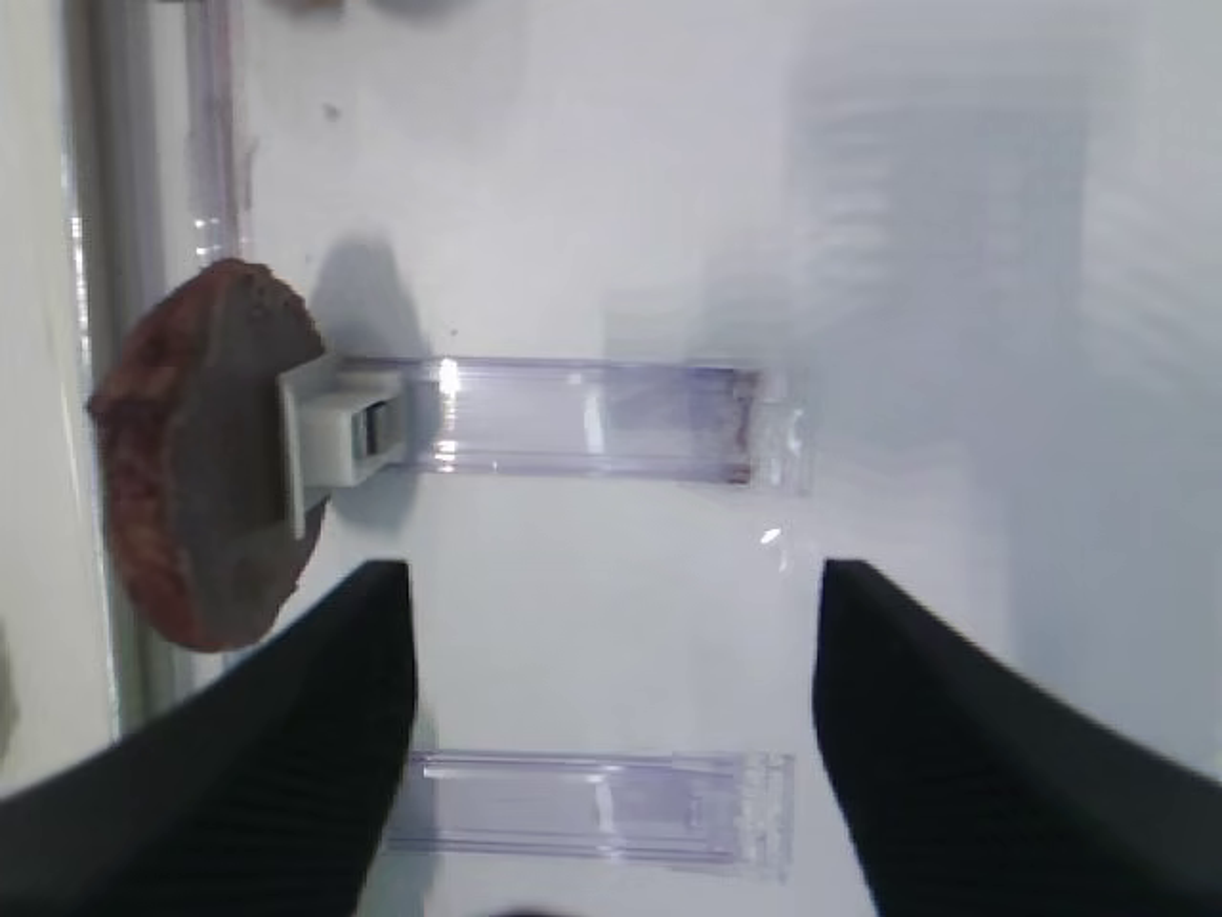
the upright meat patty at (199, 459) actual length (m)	0.085
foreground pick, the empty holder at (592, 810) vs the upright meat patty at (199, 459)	upright meat patty
